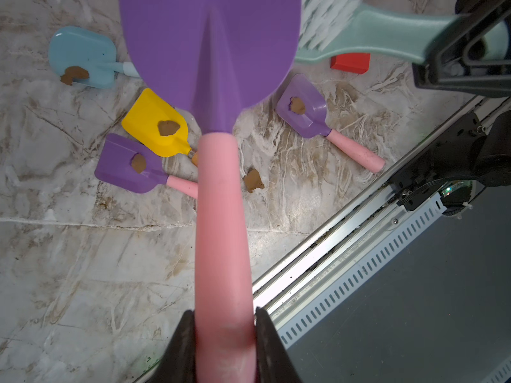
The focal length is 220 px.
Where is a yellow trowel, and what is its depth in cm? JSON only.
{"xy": [152, 121], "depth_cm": 32.3}
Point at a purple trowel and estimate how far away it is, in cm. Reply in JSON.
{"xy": [116, 172], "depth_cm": 31.7}
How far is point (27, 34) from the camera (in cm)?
30.7
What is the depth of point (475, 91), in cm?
11.4
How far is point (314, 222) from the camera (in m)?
0.38
